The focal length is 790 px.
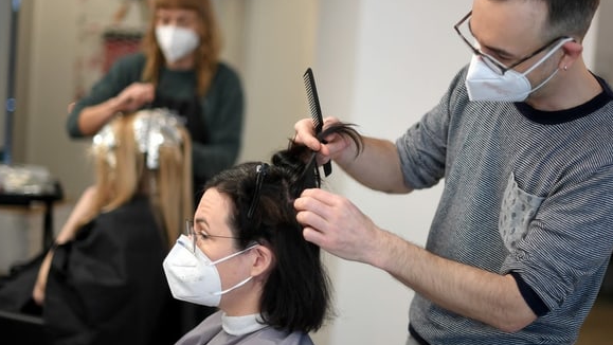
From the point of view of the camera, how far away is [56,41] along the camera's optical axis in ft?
15.6

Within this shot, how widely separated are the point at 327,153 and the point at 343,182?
912mm

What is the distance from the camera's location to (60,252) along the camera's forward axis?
2.40 meters

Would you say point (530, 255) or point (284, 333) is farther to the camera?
point (284, 333)

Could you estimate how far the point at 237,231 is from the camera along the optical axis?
1.55 meters

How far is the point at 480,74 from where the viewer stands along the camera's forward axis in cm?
135

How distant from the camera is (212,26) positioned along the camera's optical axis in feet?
9.32

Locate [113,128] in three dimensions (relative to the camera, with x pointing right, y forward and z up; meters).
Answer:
(-0.61, 2.52, 0.14)

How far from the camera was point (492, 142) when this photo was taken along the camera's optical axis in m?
1.44

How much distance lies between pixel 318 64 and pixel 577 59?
4.77 ft

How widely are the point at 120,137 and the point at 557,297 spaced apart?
5.28ft

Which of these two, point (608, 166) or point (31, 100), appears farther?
point (31, 100)

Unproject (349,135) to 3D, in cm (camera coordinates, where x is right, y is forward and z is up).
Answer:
(9, 158, 7)

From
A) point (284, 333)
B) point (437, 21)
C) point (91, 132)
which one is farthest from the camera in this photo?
point (91, 132)

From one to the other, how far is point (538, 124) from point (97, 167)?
5.28ft

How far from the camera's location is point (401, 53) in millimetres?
2342

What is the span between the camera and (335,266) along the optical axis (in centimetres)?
244

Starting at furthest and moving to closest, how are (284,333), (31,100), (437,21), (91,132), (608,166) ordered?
(31,100) → (91,132) → (437,21) → (284,333) → (608,166)

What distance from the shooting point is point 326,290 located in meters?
1.60

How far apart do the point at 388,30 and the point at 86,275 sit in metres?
1.15

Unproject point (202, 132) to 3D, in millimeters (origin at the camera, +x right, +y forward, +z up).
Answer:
(-363, 2762, 139)

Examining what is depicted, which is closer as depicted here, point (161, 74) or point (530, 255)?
point (530, 255)

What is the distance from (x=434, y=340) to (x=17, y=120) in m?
3.74
